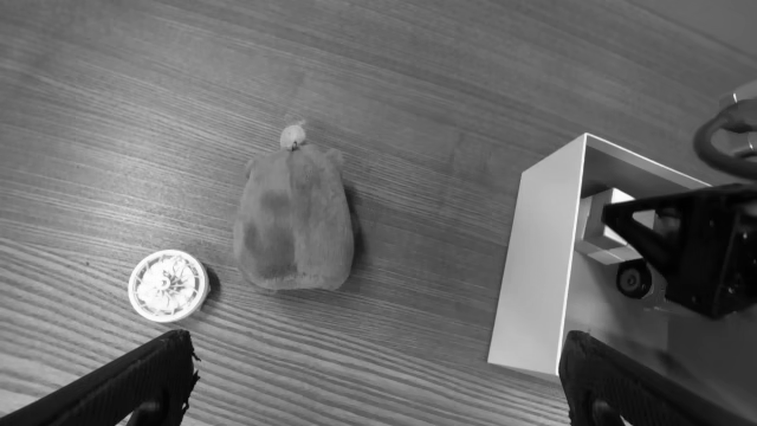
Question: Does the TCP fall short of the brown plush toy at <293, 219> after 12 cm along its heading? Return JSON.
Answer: {"value": true}

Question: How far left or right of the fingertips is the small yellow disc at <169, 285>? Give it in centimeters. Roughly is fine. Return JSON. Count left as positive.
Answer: {"left_cm": 15}

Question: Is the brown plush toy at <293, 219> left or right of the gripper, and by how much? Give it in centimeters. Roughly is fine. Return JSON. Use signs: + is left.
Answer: {"left_cm": 6}

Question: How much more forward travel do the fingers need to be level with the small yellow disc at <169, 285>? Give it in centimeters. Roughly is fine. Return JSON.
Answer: {"value_cm": 15}

